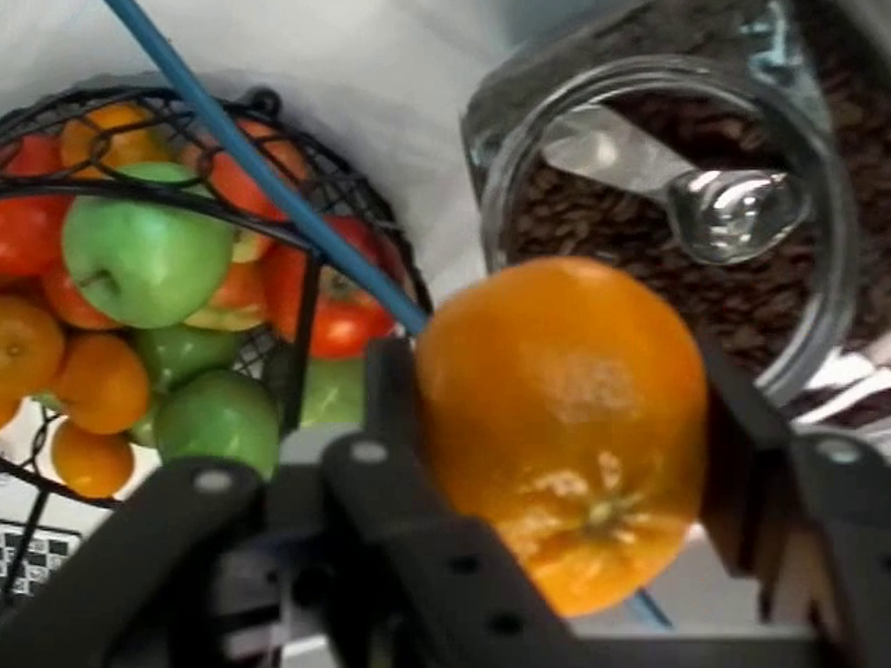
Looking at the apple at pixel [145, 253], would the round clementine at pixel [564, 399] have to come closer to the camera or go farther from it to end up there?
farther
Seen in the photo, is the round clementine at pixel [564, 399] positioned left or right of the apple at pixel [145, 253]?
right
width of the apple at pixel [145, 253] more than 47 mm? Reply YES or NO.
YES
Relative to the photo, should the round clementine at pixel [564, 399] be pushed down or up so it arrives at the apple at pixel [145, 253]?
up
